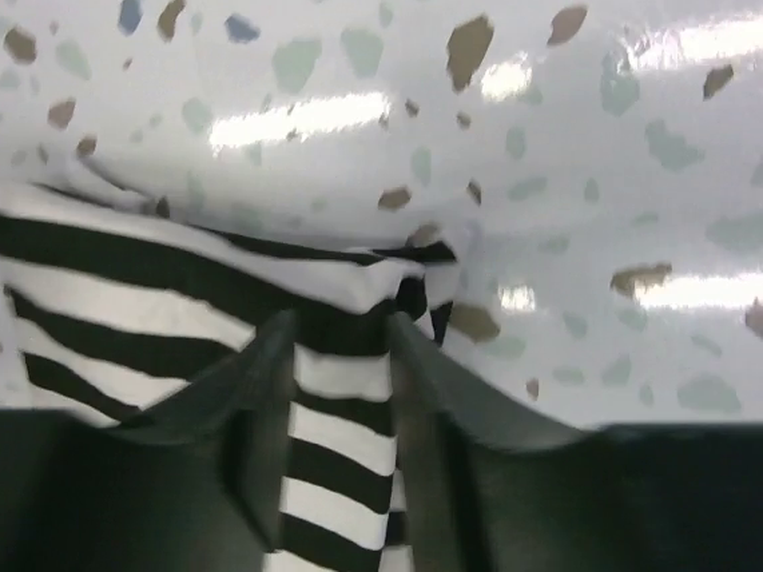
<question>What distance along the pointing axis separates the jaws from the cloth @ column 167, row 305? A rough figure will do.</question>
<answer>Looking down the gripper's axis, the fingertips are behind the cloth @ column 167, row 305 by 5 centimetres.</answer>
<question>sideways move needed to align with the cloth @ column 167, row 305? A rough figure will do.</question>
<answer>To be in line with the cloth @ column 167, row 305, the fingertips should slide 7 centimetres to the left.</answer>
